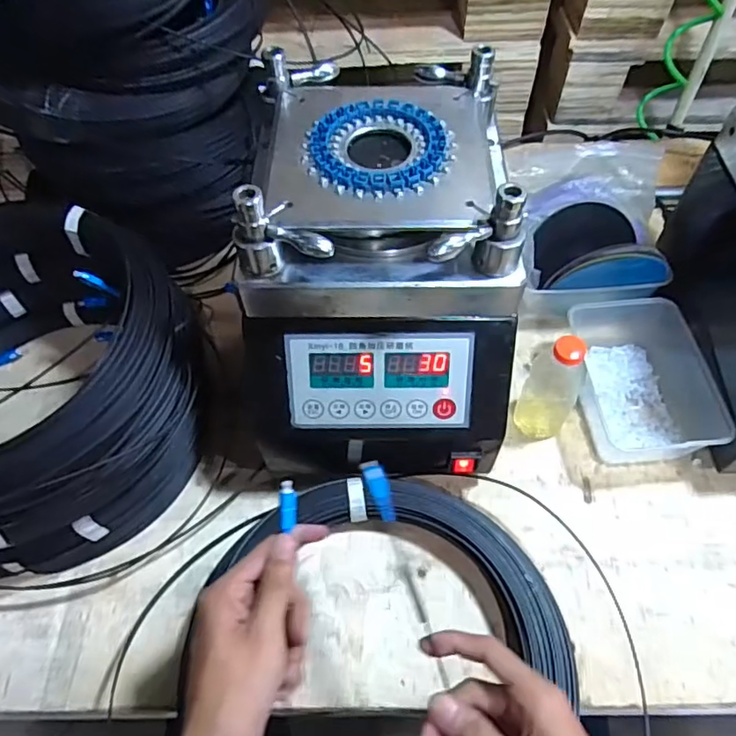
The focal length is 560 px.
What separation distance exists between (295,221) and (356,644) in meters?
0.364

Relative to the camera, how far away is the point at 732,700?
0.468 metres

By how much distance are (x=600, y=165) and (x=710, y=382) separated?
25.9cm

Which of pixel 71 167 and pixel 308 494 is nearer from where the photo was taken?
pixel 308 494

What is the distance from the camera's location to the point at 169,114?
59.8 cm

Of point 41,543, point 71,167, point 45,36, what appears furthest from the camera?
point 71,167

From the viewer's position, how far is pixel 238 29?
0.597 metres

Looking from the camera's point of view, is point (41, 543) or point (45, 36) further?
point (45, 36)

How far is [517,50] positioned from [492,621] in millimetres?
817

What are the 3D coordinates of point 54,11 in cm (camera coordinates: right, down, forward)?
(-28.6, -32.5, 50.8)

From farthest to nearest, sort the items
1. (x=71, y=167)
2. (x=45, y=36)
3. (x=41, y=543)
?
1. (x=71, y=167)
2. (x=45, y=36)
3. (x=41, y=543)

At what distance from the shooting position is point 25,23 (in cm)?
51.0

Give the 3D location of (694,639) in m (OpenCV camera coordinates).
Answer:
(0.287, 0.239, 0.491)

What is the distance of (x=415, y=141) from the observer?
440 mm

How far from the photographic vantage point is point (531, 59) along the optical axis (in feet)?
2.884

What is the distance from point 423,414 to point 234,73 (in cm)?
46.3

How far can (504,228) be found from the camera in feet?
1.257

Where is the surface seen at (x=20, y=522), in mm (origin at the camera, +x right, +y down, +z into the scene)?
(-272, 121, 437)

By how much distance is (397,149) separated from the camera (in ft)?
1.453

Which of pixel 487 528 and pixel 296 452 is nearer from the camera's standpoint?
pixel 487 528

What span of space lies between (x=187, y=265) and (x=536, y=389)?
1.485 feet

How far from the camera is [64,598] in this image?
51.3 centimetres

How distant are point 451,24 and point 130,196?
61.7 centimetres
